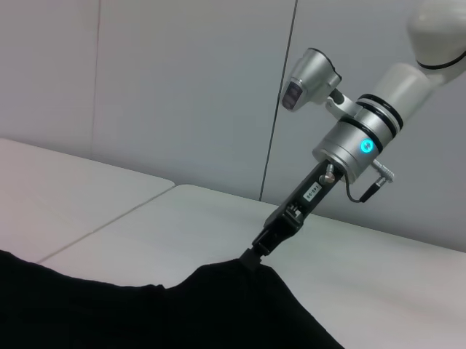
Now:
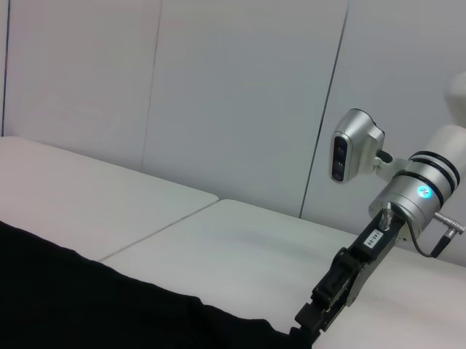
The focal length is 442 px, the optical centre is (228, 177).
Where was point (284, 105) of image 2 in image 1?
[238, 83]
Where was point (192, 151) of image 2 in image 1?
[144, 135]
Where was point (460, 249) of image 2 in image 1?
[420, 223]
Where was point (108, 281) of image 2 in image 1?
[48, 284]
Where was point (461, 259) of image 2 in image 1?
[421, 234]
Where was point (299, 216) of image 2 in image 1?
[259, 198]
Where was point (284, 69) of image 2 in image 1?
[237, 44]
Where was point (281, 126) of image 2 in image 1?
[236, 106]
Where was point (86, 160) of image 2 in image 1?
[29, 149]
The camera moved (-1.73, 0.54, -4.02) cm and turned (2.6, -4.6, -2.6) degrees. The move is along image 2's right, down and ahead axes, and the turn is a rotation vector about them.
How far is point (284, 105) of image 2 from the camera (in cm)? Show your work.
In image 1: (238, 83)
Lens distortion: small
With the camera's turn undone = (238, 83) rotated by (-2.6, 4.6, 2.6) degrees = (277, 105)
Disparity in x = 277 - 284 = -7 px, too small to triangulate
Depth ≈ 88.7 cm
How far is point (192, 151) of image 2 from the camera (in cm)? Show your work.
In image 1: (144, 135)
Lens distortion: small
With the camera's turn undone = (144, 135) rotated by (-2.6, 4.6, 2.6) degrees = (182, 153)
Disparity in x = 182 - 192 = -10 px
Pixels from centre = 182 - 228 = -46 px
Depth = (focal length × move right - pixels from centre × move ahead) / disparity = (442 × (-1.73) - (-46) × (-4.02)) / (-10) = (-764.66 - 184.92) / (-10) = -949.58 / (-10) = 95.0 cm
